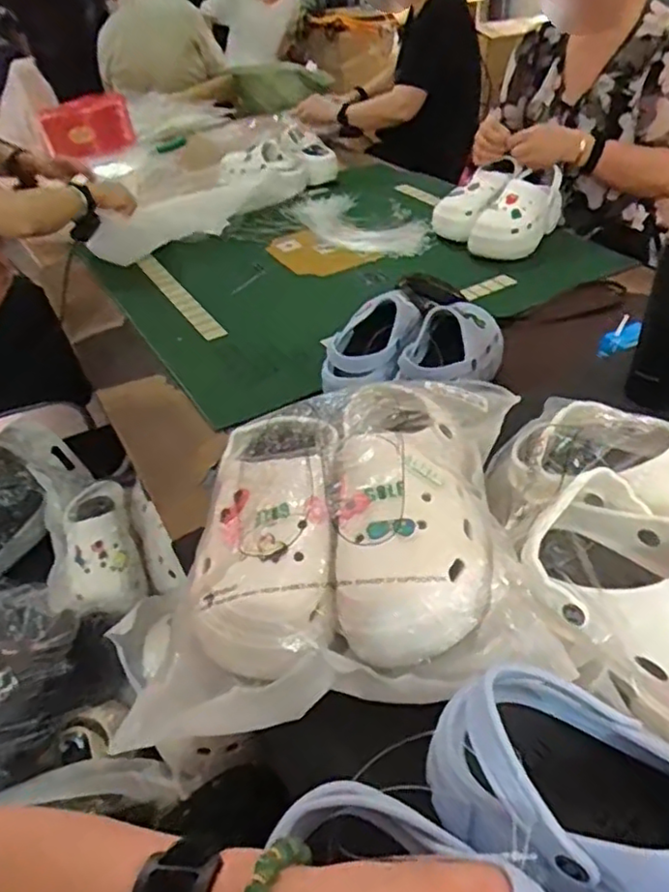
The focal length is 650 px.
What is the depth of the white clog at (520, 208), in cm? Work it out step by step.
Endpoints: (558, 167), (478, 257)
Actual span ≈ 23.8 cm
Span in the image = √((558 - 478)² + (257 - 167)²) = 120 px
Distance = focal length · actual span / span in the image = 650 · 23.8 / 120 = 128.9 cm
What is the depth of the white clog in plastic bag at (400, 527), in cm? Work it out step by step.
Endpoints: (402, 384), (415, 666)
Actual span ≈ 21.6 cm
Span in the image = √((415 - 402)² + (666 - 384)²) = 282 px
Distance = focal length · actual span / span in the image = 650 · 21.6 / 282 = 49.8 cm
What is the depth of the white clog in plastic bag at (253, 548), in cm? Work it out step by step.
Endpoints: (266, 418), (265, 682)
Actual span ≈ 20.3 cm
Span in the image = √((266 - 265)² + (682 - 418)²) = 264 px
Distance = focal length · actual span / span in the image = 650 · 20.3 / 264 = 50.0 cm
